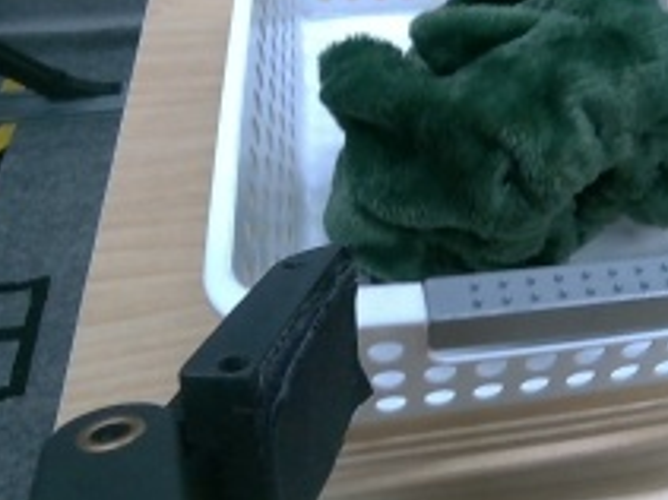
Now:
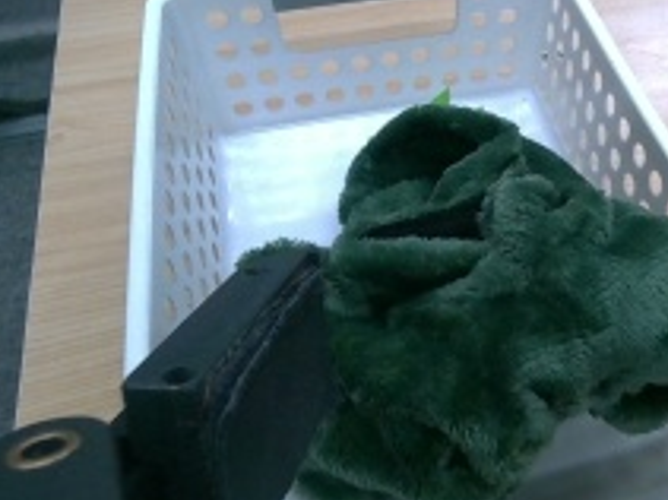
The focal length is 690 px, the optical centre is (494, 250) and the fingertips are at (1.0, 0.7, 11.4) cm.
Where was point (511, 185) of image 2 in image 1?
out of view
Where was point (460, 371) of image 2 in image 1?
[519, 92]
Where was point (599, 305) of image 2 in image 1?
[649, 39]
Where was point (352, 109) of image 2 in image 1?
[422, 6]
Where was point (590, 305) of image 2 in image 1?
[640, 38]
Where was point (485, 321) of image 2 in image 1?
[544, 57]
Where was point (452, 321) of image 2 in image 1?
[515, 58]
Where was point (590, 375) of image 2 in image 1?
[636, 107]
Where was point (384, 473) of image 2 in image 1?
[441, 198]
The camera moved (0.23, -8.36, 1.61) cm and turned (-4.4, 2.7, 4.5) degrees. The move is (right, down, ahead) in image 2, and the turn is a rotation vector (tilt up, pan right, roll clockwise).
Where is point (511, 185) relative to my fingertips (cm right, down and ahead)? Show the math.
In image 1: out of view, so can't triangulate
Estimated depth ≈ 18.0 cm
Right of the camera = (x - centre x) × depth / focal length = (511 - 494) × 18.0 / 690 = 0.4 cm
Down from the camera = (y - centre y) × depth / focal length = (185 - 250) × 18.0 / 690 = -1.7 cm
From the fingertips = (right, down, depth) - fingertips = (0.4, -1.7, 18.0) - (1.0, 0.7, 11.4) = (-0.6, -2.4, 6.6) cm
Between the fingers? no
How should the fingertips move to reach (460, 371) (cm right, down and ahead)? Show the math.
In image 1: (519, 92)
Lens distortion: small
With the camera's turn undone = (519, 92) rotated by (4.4, -2.7, -4.5) degrees = (472, 35)
Parallax in y = 35 - 371 = -336 px
Pixels from centre = 35 - 250 = -215 px
Depth = (focal length × move down - pixels from centre × move ahead) / parallax = (690 × (-8.36) - (-215) × 1.61) / (-336) = (-5768.4 - (-346.15)) / (-336) = -5422.25 / (-336) = 16.1 cm
Right of the camera = (x - centre x) × depth / focal length = (460 - 494) × 16.1 / 690 = -0.8 cm
Down from the camera = (y - centre y) × depth / focal length = (371 - 250) × 16.1 / 690 = 2.8 cm
From the fingertips = (right, down, depth) - fingertips = (-0.8, 2.8, 16.1) - (1.0, 0.7, 11.4) = (-1.8, 2.1, 4.7) cm
Between the fingers? no
